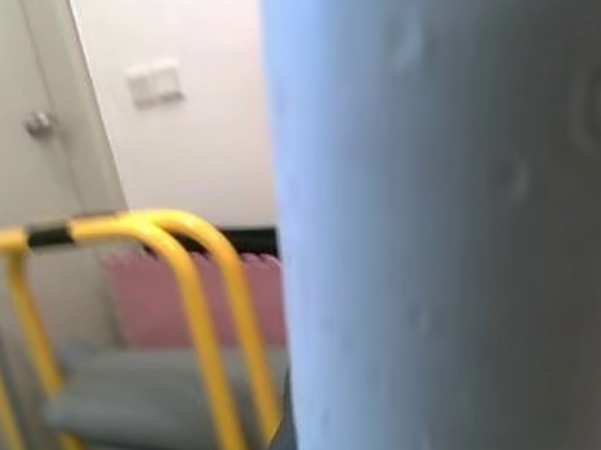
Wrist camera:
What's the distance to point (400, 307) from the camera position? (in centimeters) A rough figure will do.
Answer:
5
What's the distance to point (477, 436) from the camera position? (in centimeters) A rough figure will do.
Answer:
5
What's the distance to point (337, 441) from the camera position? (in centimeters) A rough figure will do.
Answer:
6
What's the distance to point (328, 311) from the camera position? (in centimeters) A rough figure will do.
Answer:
6
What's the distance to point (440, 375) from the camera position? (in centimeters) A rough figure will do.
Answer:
5
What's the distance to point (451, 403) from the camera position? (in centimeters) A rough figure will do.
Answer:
5
